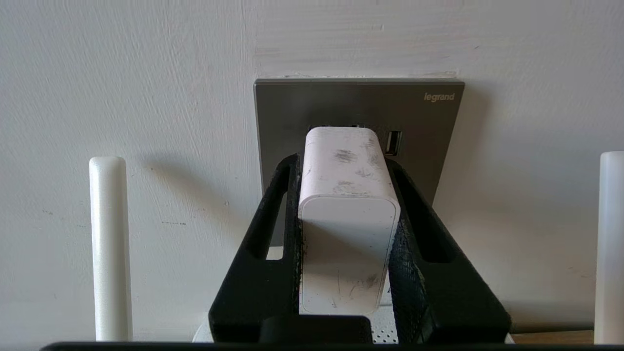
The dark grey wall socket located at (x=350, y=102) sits 13.1 centimetres from the camera.
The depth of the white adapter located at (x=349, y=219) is 9.2 centimetres.
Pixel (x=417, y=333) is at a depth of 7.2 centimetres.
